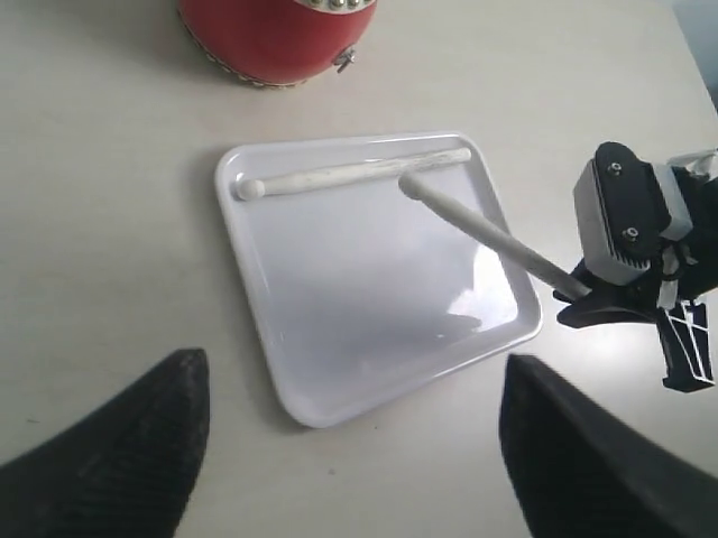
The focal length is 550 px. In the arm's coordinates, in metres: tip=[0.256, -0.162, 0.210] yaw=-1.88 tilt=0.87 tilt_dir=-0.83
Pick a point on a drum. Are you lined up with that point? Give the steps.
Drum: pixel (273, 42)
Going straight down, the gripper lands at: (144, 429)
Error right in the picture ≈ 0.036 m
Error up in the picture ≈ 0.237 m
Picture right, in the arm's axes = (cos(yaw), sin(yaw)) = (cos(-1.88), sin(-1.88)) = (-0.304, -0.953)
Picture up, in the arm's axes = (-sin(yaw), cos(yaw)) = (0.953, -0.304)
Move = error right × picture right + error up × picture up = 0.036 × (-0.304, -0.953) + 0.237 × (0.953, -0.304) = (0.215, -0.106) m
Goal = tip + move = (0.256, -0.162) + (0.215, -0.106) = (0.471, -0.268) m
Distance to move = √(0.215² + (-0.106)²) = 0.240 m
Lined up (within 0.02 m)? 0.240 ≥ 0.02, so no
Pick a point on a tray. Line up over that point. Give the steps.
Tray: pixel (375, 299)
Going straight down, the gripper lands at: (144, 429)
Error right in the picture ≈ 0.150 m
Error up in the picture ≈ 0.094 m
Picture right, in the arm's axes = (cos(yaw), sin(yaw)) = (cos(-1.88), sin(-1.88)) = (-0.304, -0.953)
Picture up, in the arm's axes = (-sin(yaw), cos(yaw)) = (0.953, -0.304)
Move = error right × picture right + error up × picture up = 0.150 × (-0.304, -0.953) + 0.094 × (0.953, -0.304) = (0.044, -0.172) m
Goal = tip + move = (0.256, -0.162) + (0.044, -0.172) = (0.300, -0.334) m
Distance to move = √(0.044² + (-0.172)²) = 0.178 m
Already lined up (within 0.02 m)? 0.178 ≥ 0.02, so no
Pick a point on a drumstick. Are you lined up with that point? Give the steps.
Drumstick: pixel (322, 178)
Going straight down, the gripper lands at: (144, 429)
Error right in the picture ≈ 0.100 m
Error up in the picture ≈ 0.178 m
Picture right, in the arm's axes = (cos(yaw), sin(yaw)) = (cos(-1.88), sin(-1.88)) = (-0.304, -0.953)
Picture up, in the arm's axes = (-sin(yaw), cos(yaw)) = (0.953, -0.304)
Move = error right × picture right + error up × picture up = 0.100 × (-0.304, -0.953) + 0.178 × (0.953, -0.304) = (0.139, -0.149) m
Goal = tip + move = (0.256, -0.162) + (0.139, -0.149) = (0.395, -0.311) m
Distance to move = √(0.139² + (-0.149)²) = 0.204 m
Lined up (within 0.02 m)? 0.204 ≥ 0.02, so no
